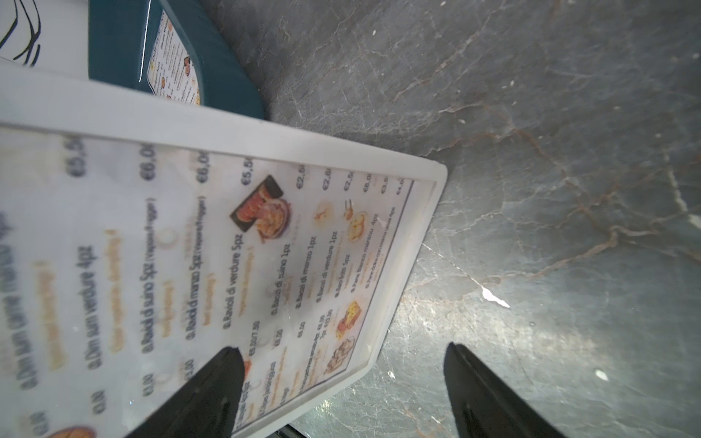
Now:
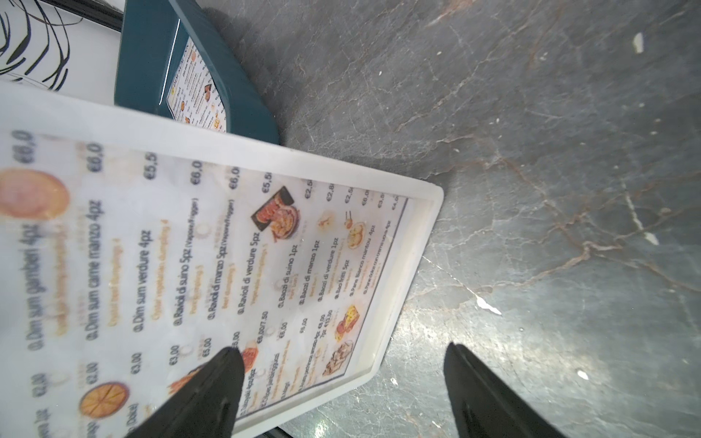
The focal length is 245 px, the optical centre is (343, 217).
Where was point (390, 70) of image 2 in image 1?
[385, 29]
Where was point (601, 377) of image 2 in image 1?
[623, 378]
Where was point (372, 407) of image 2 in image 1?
[369, 399]
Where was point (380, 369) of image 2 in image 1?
[377, 361]
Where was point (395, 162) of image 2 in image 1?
[392, 137]
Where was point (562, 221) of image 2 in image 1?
[586, 202]
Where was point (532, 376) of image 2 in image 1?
[543, 374]
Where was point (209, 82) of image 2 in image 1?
[187, 53]
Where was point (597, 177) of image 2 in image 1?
[633, 149]
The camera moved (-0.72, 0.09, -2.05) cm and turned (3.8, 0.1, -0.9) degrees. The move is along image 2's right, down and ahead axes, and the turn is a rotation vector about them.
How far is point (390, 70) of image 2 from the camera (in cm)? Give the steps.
Match in image 1: (385, 29)
Lens distortion: small, but non-square pixels can throw off triangulation
Estimated depth ≈ 19.8 cm
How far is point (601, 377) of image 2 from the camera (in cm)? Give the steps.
Match in image 1: (623, 378)
Lens distortion: small, but non-square pixels can throw off triangulation
Estimated depth ≈ 13.5 cm
